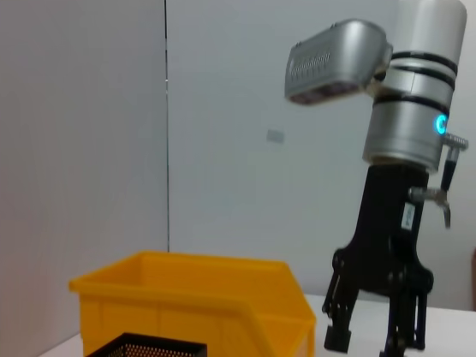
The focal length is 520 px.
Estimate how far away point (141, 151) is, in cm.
85.4
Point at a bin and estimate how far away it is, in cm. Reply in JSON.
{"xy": [242, 307], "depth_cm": 44.9}
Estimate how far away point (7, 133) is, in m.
0.584
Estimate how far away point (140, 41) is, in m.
0.855
